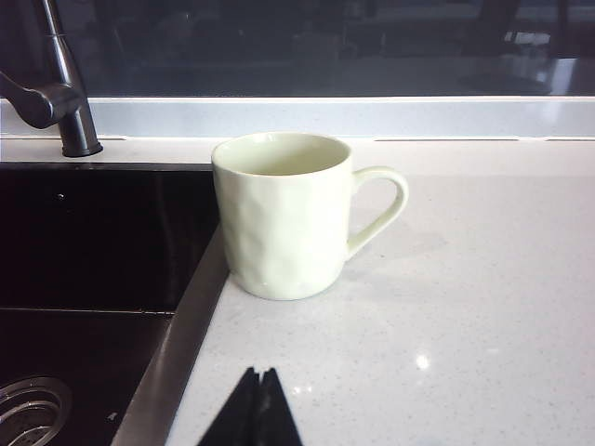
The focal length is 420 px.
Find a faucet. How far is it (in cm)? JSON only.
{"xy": [60, 102], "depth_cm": 49.2}
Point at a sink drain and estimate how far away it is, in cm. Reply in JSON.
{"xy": [33, 403], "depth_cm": 22.2}
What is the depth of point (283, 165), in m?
0.302
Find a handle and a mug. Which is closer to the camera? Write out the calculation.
Handle: pixel (356, 242), depth: about 29.6 cm
Mug: pixel (285, 185), depth: about 23.2 cm
Compare the depths: 23.2 < 29.6
Closer to the camera: mug
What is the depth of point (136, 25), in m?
0.559
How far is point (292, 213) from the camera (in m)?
0.241
